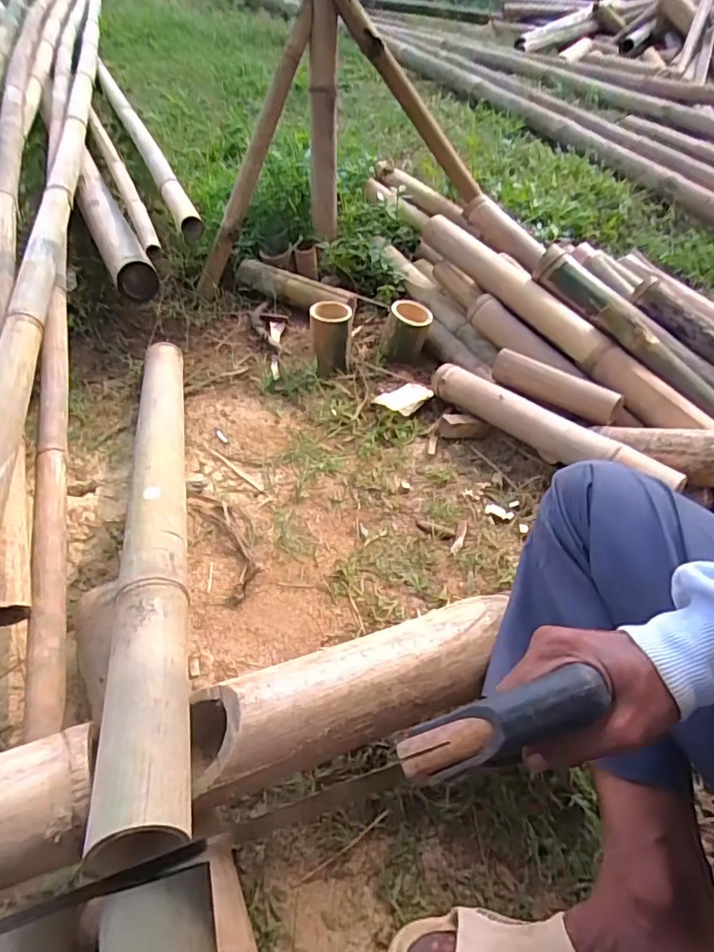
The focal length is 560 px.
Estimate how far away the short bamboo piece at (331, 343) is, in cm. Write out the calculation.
Edges: (329, 300), (329, 376)
Real span: about 14.2 cm
Apparent span = 376 - 300 = 76 px
Distance = focal length * real span / apparent span = 560 * 14.2 / 76 = 104.6 cm
